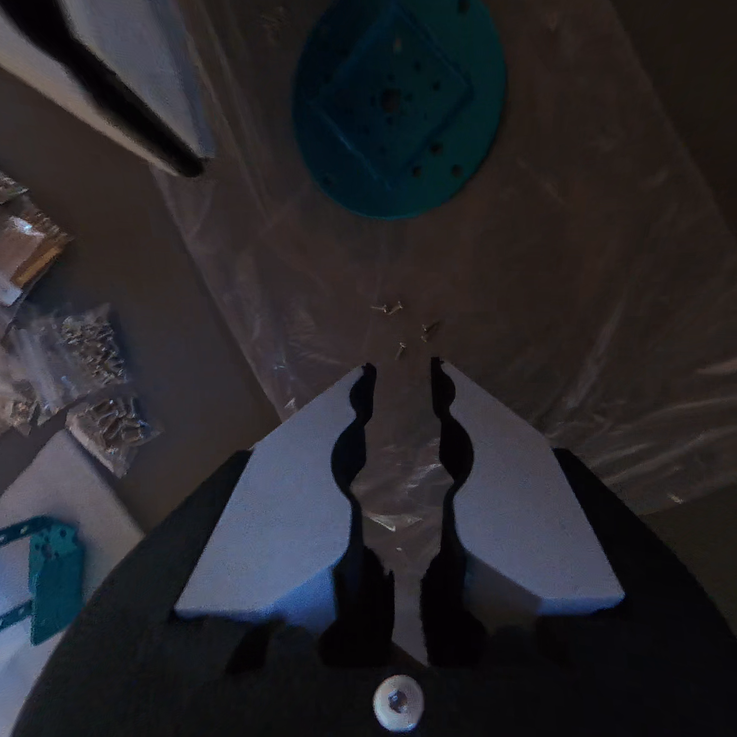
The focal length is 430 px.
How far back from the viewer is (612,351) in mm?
143

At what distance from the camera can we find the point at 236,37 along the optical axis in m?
0.188

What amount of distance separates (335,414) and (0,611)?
0.911 feet

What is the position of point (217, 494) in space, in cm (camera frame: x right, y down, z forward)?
(-2.9, 2.5, 8.4)

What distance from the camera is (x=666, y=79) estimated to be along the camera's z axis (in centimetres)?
13.6

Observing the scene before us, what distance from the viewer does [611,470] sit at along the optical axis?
0.144 metres

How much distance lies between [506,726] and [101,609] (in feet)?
0.193

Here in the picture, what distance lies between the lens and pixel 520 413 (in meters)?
0.155

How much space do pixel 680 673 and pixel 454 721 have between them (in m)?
0.032

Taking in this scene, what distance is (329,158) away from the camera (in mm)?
175

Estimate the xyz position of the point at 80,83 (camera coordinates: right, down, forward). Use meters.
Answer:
(-0.061, -0.060, 0.105)

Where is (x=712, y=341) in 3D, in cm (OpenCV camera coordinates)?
(11.5, -0.8, 13.2)

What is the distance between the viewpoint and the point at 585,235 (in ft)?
0.477

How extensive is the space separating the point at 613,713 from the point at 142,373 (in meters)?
0.222

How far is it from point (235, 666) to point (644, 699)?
5.3cm

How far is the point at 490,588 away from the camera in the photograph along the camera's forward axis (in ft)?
0.208

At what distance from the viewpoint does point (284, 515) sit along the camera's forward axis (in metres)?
0.078

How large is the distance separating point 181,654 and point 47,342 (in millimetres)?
213
